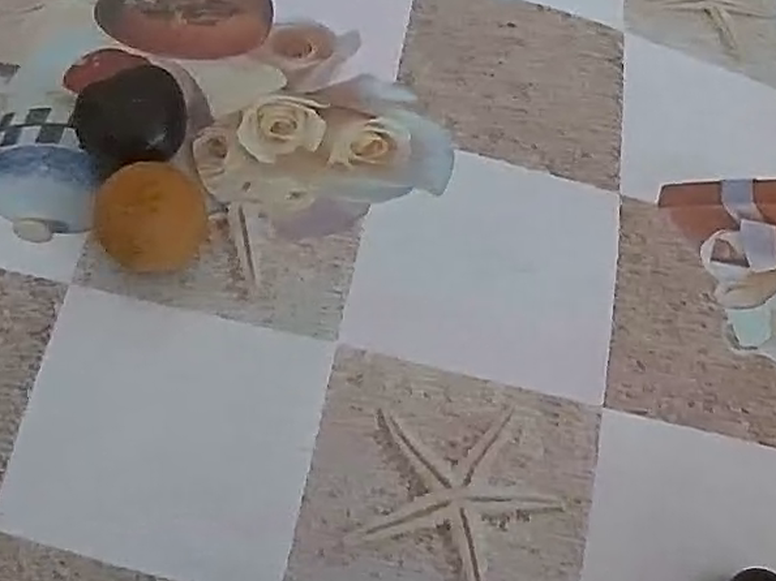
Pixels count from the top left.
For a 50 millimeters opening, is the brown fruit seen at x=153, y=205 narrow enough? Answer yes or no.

Yes

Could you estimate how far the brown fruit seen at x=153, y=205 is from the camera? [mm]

Roughly 172 millimeters

